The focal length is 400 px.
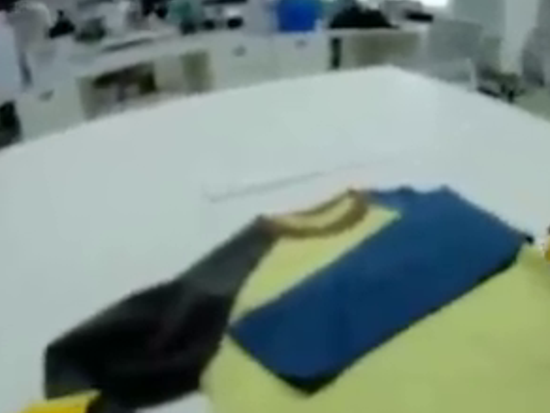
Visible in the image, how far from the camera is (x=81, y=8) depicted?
206.51 inches

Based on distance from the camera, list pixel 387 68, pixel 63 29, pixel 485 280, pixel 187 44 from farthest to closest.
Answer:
pixel 63 29
pixel 187 44
pixel 387 68
pixel 485 280

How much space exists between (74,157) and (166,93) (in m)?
3.882

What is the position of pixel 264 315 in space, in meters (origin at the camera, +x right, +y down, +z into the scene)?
(-0.009, 0.086, 0.311)

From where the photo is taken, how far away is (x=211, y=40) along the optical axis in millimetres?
2370

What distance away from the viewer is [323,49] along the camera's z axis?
8.144ft

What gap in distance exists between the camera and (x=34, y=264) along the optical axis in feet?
1.358

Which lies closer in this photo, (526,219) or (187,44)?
(526,219)

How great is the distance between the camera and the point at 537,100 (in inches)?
137.53

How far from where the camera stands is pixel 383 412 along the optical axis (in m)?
0.225

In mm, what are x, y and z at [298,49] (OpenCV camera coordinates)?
(127, -996, 2421)

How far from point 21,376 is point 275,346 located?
0.738 feet

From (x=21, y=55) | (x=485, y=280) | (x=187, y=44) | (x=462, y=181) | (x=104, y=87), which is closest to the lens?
(x=485, y=280)

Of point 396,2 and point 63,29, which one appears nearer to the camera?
point 396,2

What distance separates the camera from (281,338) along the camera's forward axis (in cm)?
29.0

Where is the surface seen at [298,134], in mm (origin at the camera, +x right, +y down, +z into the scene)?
(39, -123, 683)

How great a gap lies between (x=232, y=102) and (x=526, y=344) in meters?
0.806

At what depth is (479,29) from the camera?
7.516 feet

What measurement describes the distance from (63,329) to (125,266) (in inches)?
3.86

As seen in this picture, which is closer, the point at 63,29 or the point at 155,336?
the point at 155,336

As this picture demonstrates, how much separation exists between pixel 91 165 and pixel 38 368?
465 mm

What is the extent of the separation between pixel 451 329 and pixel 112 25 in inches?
240.27

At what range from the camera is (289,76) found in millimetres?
2476
